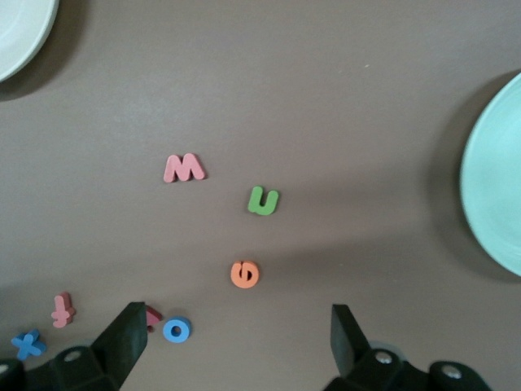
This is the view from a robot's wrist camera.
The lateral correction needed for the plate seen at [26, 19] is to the left.
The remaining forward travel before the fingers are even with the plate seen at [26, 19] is 12 cm.
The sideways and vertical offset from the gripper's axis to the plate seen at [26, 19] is 18 cm to the left and 19 cm up.
